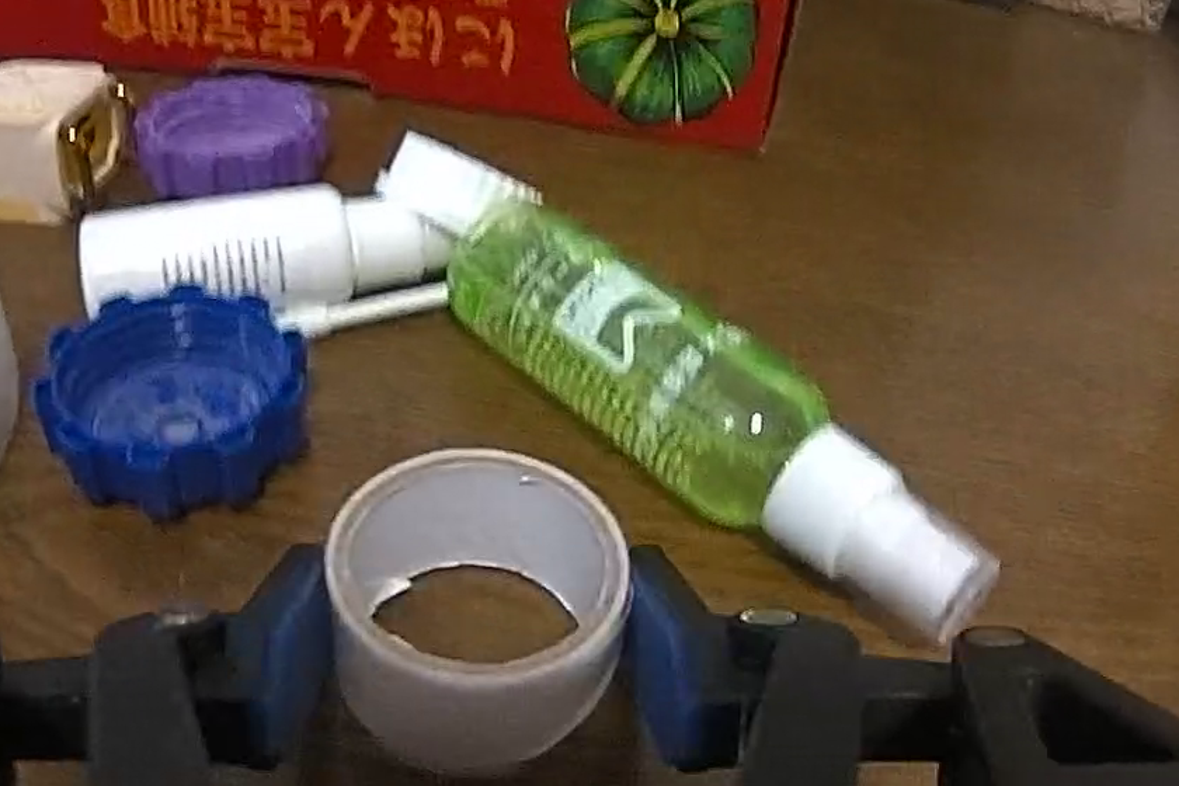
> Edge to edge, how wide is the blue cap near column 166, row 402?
5.1 cm.
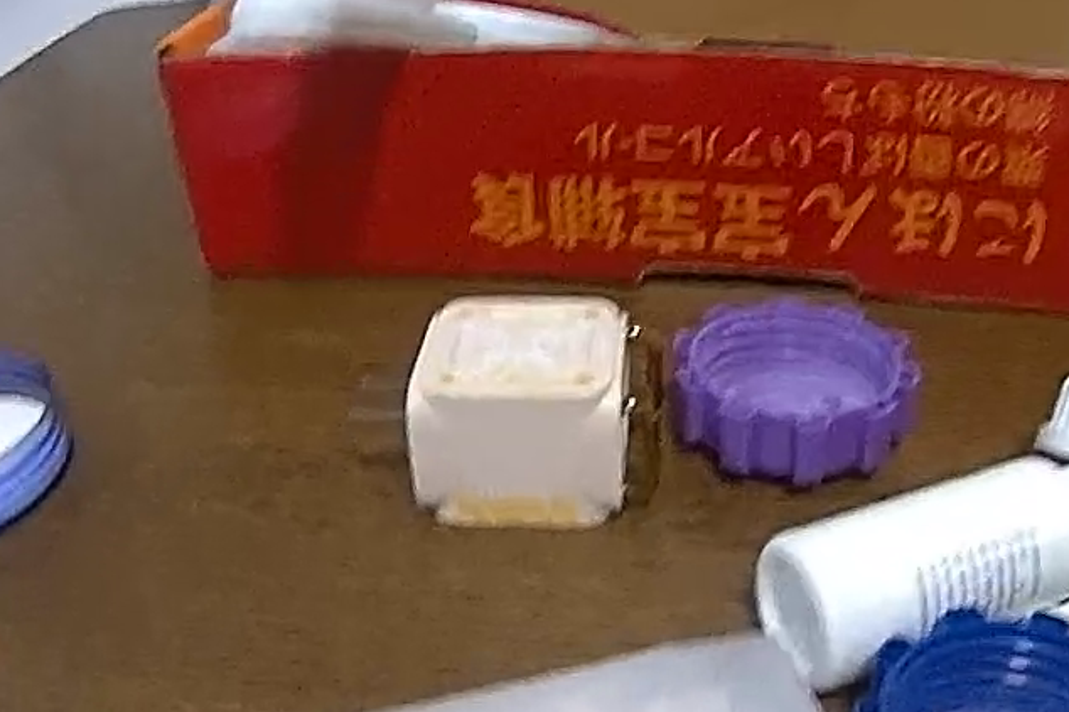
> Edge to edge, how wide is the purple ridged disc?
5.3 cm.
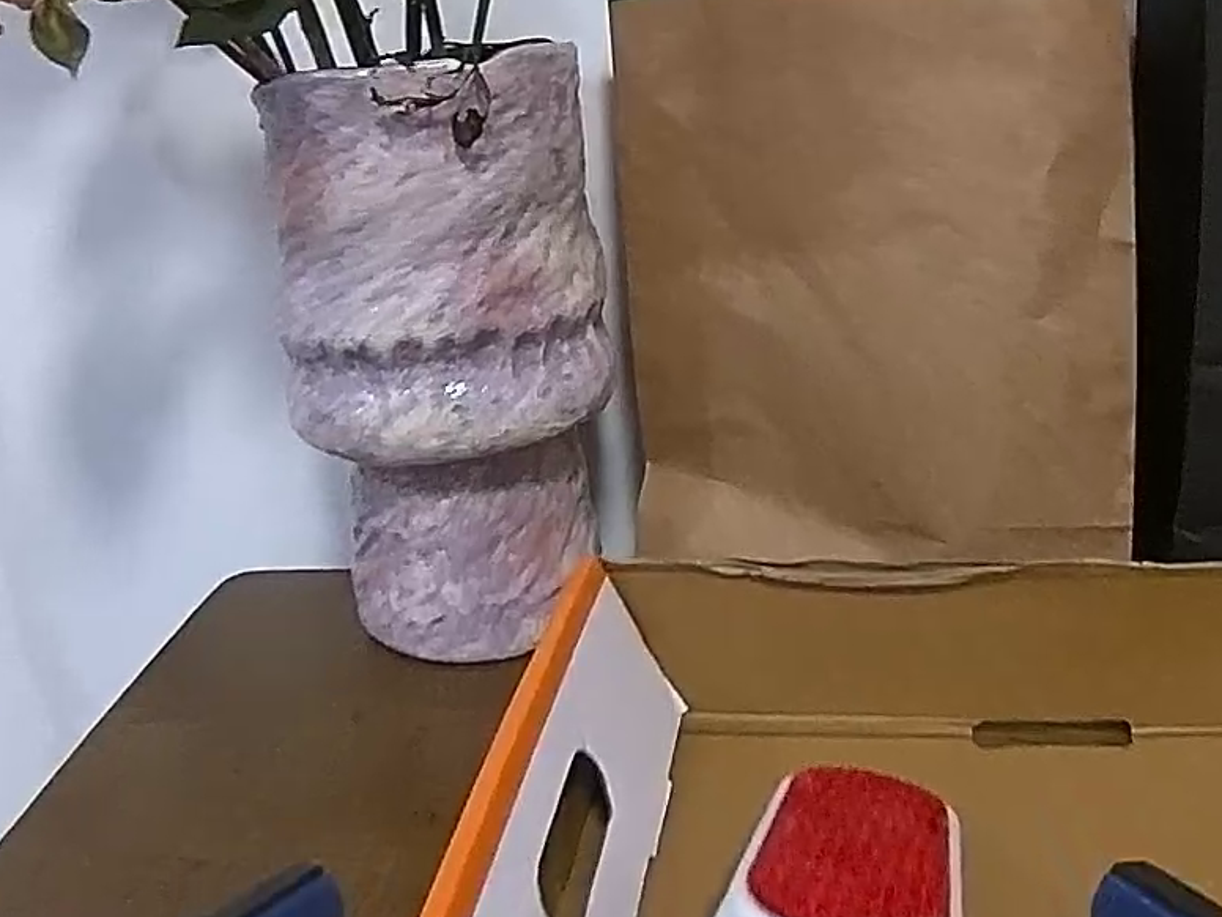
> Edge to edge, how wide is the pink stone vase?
12.4 cm.
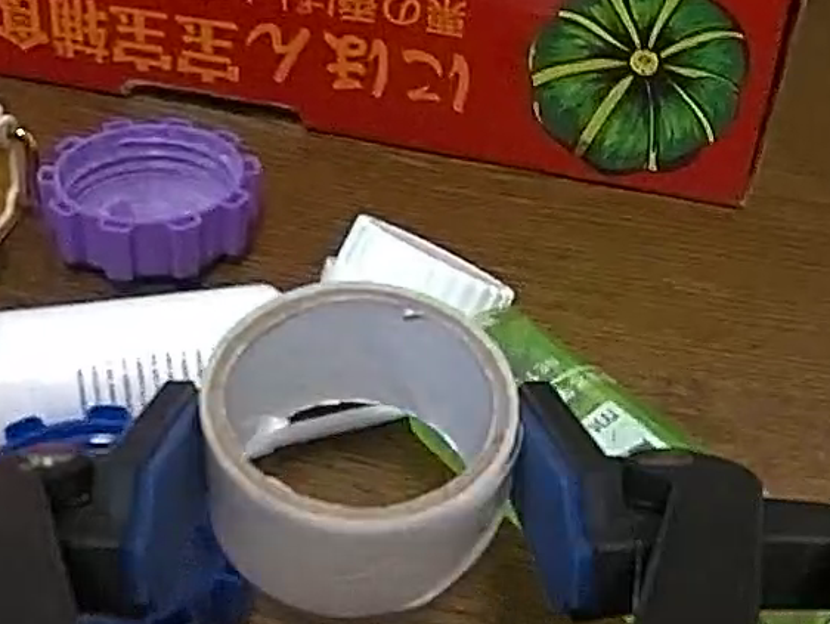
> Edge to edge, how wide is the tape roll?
3.6 cm.
